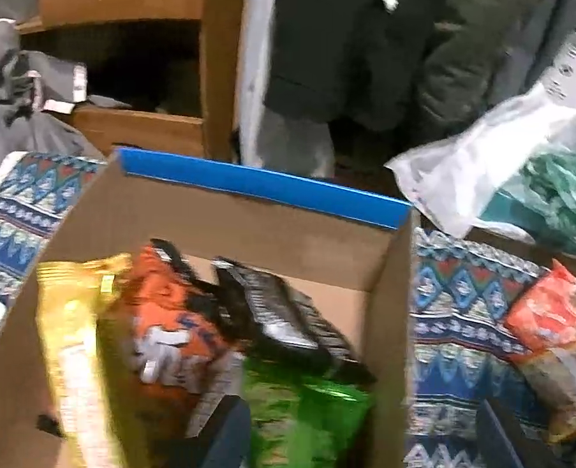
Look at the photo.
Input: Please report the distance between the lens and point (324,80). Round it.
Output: 49 cm.
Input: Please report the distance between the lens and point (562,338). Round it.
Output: 28 cm.
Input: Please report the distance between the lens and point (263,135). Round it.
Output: 67 cm.
